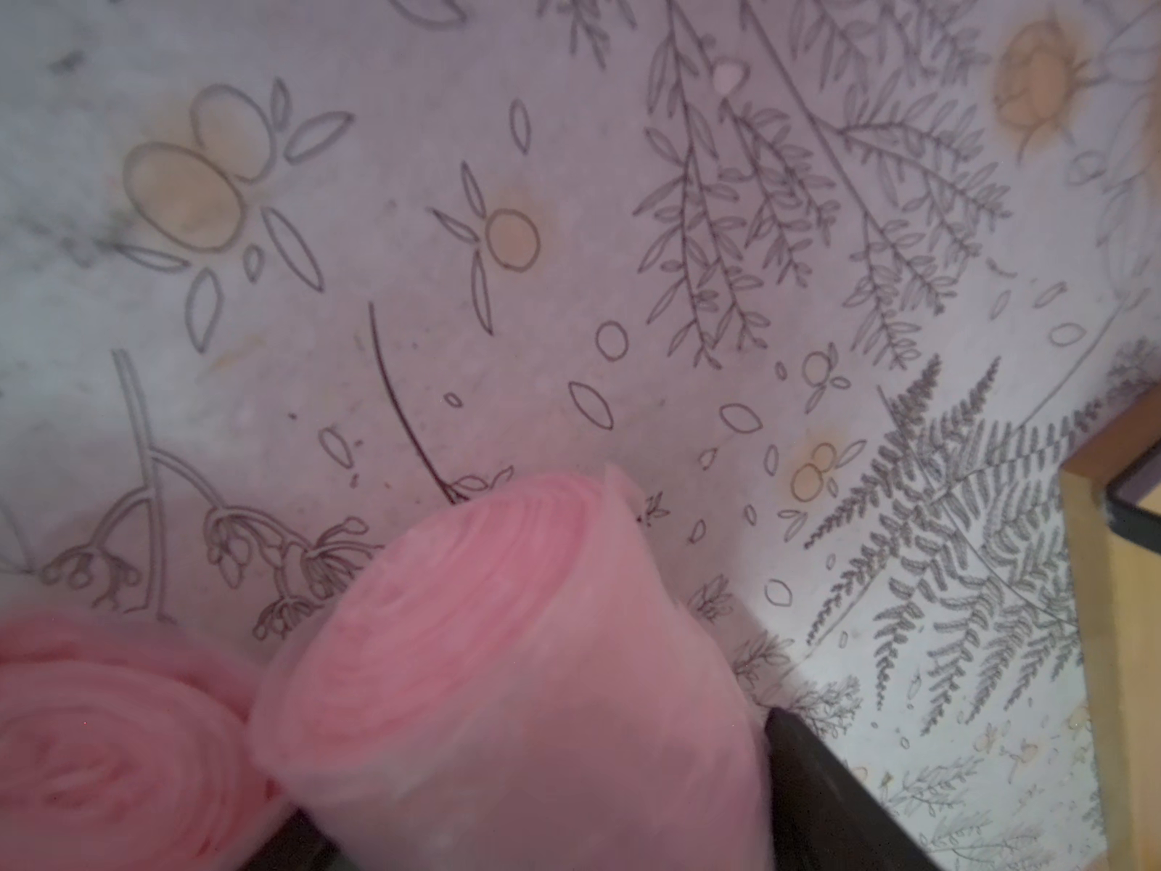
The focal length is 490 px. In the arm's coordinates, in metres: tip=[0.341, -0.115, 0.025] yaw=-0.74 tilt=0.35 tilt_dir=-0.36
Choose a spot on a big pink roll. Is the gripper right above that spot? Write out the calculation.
Big pink roll: pixel (32, 681)
Where the gripper would land: (582, 685)
Offset right in the image ≈ -0.082 m
Offset up in the image ≈ 0.029 m
Image right, in the arm's axes = (cos(yaw), sin(yaw)) = (cos(-0.74), sin(-0.74)) = (0.738, -0.674)
Image up, in the arm's axes = (-sin(yaw), cos(yaw)) = (0.674, 0.738)
Move = offset right · image right + offset up · image up = -0.082 · (0.738, -0.674) + 0.029 · (0.674, 0.738) = (-0.041, 0.077) m
New position = tip + move = (0.341, -0.115) + (-0.041, 0.077) = (0.300, -0.038) m
Distance to move = √((-0.041)² + 0.077²) = 0.087 m
Lined up (within 0.02 m)? 0.087 ≥ 0.02, so no
